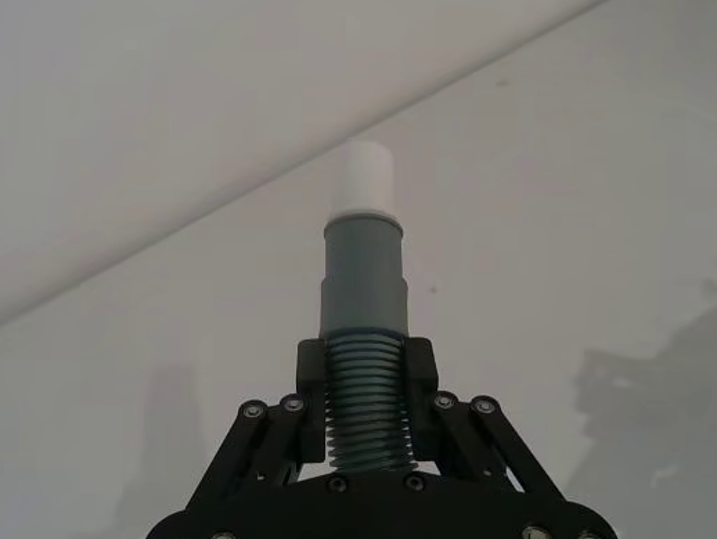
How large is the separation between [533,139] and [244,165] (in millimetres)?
254

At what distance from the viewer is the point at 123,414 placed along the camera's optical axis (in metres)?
0.29

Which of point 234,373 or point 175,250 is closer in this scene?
point 234,373

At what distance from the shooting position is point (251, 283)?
363mm

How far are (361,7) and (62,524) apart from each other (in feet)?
1.26

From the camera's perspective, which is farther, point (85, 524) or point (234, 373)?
point (234, 373)

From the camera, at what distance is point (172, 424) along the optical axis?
0.950 ft

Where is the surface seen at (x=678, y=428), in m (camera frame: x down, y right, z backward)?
(0.086, 0.174, -0.293)

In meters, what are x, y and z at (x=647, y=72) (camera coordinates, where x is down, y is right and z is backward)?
(-0.198, 0.291, -0.562)

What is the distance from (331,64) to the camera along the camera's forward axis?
0.42 meters

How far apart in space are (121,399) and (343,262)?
0.633ft

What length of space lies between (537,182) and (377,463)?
0.34 metres

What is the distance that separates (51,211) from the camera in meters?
0.34

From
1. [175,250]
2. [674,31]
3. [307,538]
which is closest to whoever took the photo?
[307,538]

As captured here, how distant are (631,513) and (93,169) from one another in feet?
1.18

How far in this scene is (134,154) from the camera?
0.35 metres

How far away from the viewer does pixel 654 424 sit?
296 millimetres

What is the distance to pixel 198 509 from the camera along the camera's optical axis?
0.11 meters

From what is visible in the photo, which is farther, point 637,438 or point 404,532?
point 637,438

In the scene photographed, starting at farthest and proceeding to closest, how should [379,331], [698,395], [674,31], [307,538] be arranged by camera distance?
[674,31] > [698,395] > [379,331] > [307,538]

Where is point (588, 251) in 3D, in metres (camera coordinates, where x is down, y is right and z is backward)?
(-0.013, 0.164, -0.391)

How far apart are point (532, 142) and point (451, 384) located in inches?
10.50

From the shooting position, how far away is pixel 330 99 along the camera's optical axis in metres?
0.45
